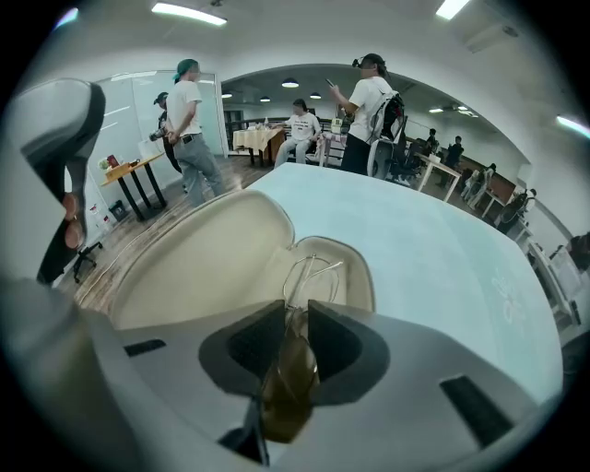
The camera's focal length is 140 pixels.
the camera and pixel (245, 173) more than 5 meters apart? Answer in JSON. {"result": false}
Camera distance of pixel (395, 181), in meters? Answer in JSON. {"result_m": 2.220}
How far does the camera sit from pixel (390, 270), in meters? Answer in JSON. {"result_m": 0.169}
